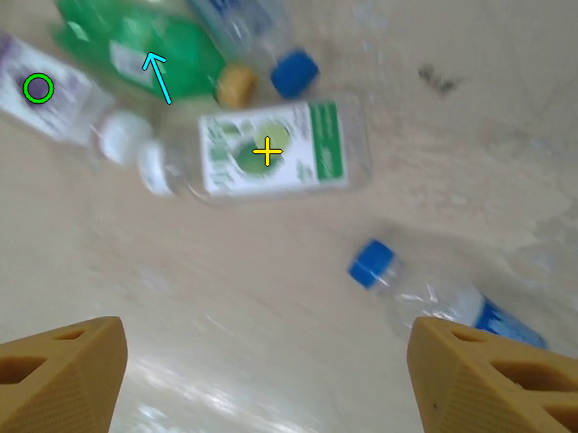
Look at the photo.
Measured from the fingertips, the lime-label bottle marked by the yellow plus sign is 17 cm away.
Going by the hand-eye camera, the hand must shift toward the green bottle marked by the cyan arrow up.
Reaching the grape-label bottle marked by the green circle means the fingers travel 18 cm to the left, 2 cm up and 23 cm forward.
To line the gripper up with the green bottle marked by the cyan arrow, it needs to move 8 cm to the left.
